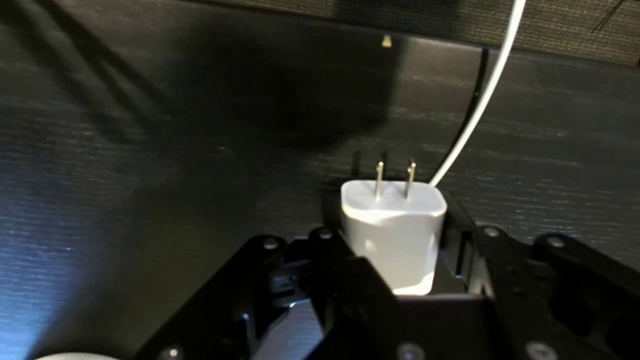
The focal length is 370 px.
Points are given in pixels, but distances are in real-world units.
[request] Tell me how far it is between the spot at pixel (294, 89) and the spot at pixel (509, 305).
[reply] approx. 4.5 in
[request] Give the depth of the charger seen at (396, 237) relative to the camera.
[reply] approx. 6.0 in
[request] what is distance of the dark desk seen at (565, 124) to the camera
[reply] approx. 6.6 in
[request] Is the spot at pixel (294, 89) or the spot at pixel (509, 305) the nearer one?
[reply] the spot at pixel (509, 305)
